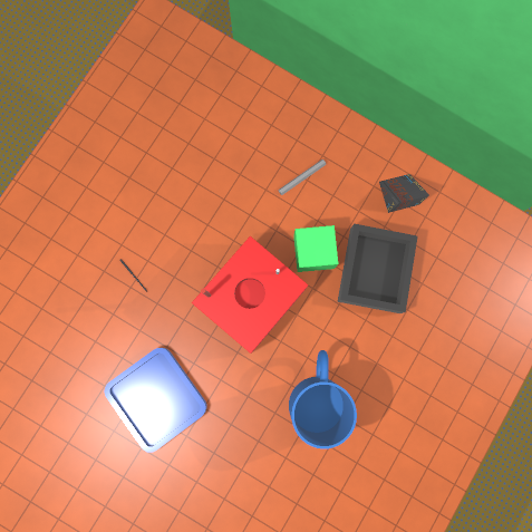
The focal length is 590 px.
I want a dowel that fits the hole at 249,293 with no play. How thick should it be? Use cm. 4 centimeters
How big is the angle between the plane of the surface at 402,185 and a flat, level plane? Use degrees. 50°
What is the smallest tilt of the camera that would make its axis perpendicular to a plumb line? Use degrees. 83°
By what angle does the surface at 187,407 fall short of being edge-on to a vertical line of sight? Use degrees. 90°
